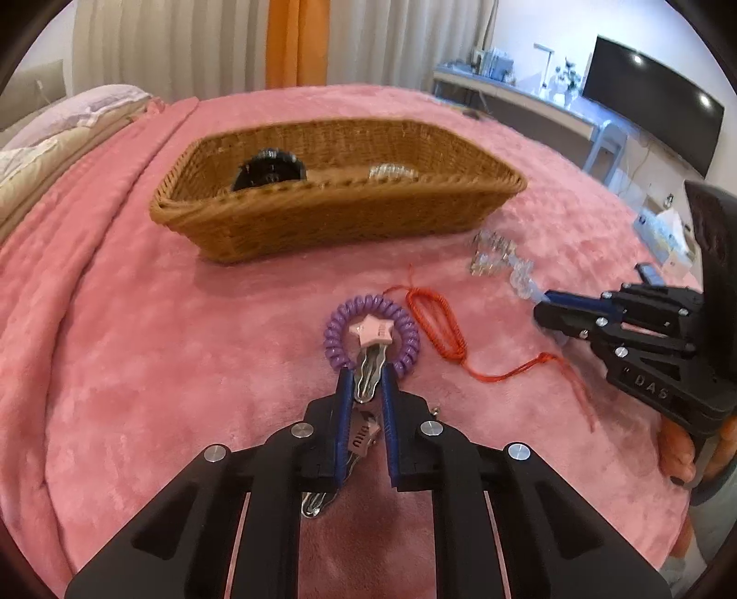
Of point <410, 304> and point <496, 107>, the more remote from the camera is point <496, 107>.
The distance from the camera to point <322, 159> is 280 millimetres.
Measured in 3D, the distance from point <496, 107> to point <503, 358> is 2246 millimetres.
